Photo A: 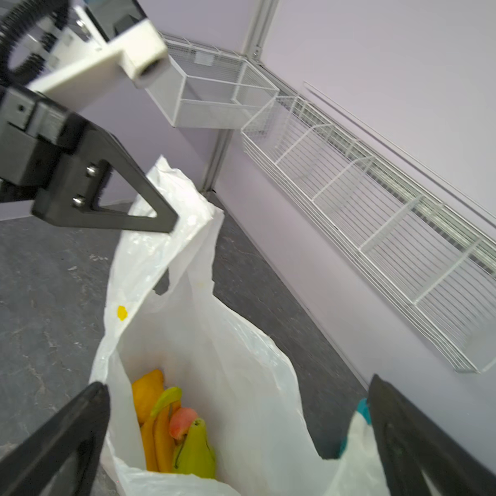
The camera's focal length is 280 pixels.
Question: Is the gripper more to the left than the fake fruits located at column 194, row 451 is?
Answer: no

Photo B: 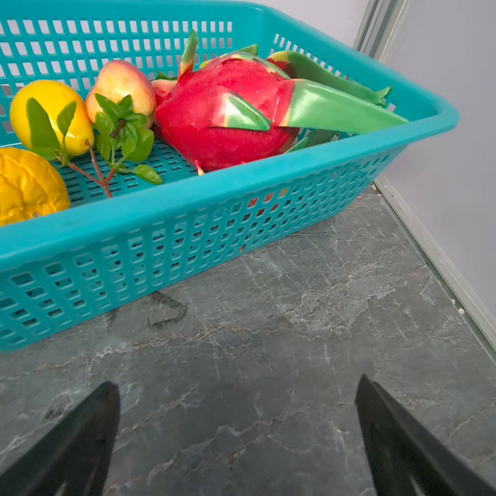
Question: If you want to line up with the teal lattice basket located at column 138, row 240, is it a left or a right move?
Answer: left

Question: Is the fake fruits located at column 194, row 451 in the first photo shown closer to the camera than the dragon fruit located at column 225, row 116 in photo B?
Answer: no

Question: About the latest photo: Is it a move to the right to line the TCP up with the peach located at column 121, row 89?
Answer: no

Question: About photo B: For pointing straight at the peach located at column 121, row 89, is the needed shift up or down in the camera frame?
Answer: up

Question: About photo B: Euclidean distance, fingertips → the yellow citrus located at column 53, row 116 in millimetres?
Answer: roughly 234 millimeters

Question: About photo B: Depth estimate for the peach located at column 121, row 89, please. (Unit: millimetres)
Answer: roughly 222 millimeters

